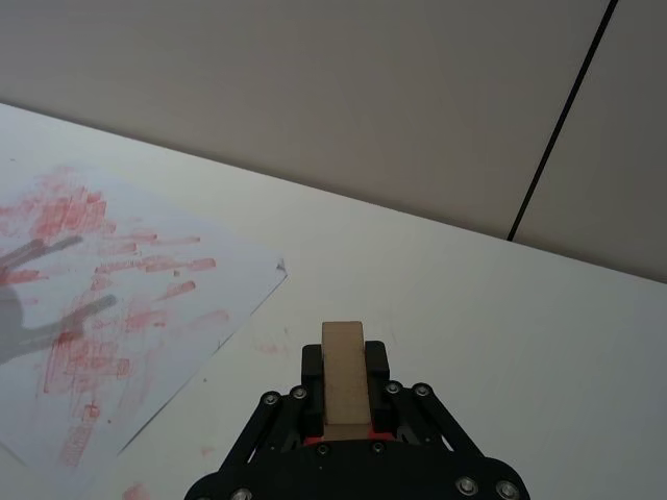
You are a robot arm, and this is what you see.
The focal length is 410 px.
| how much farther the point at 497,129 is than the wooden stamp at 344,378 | 0.154 m |
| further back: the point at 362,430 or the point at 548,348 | the point at 548,348 |
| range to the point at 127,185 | 0.407 m |
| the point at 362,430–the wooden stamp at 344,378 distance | 0.020 m |
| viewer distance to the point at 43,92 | 0.514 m |
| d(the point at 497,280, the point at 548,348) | 0.063 m |
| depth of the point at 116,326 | 0.299 m |
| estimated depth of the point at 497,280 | 0.326 m |
